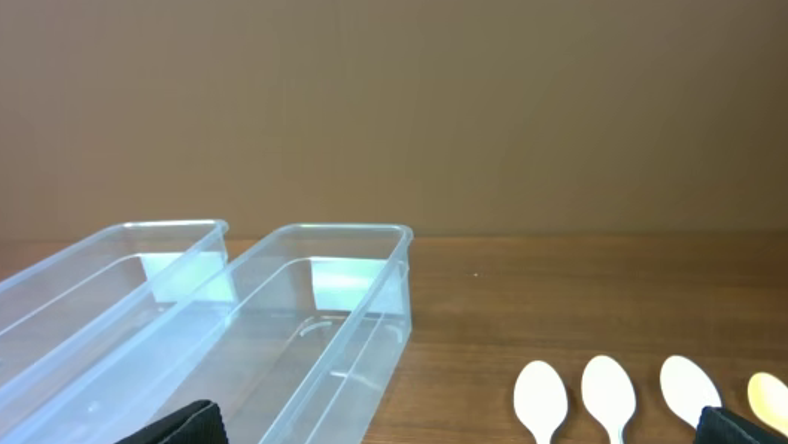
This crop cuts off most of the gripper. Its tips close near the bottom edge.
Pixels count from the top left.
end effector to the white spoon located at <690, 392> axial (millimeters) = 197
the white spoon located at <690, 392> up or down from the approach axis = down
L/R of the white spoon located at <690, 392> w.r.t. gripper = right
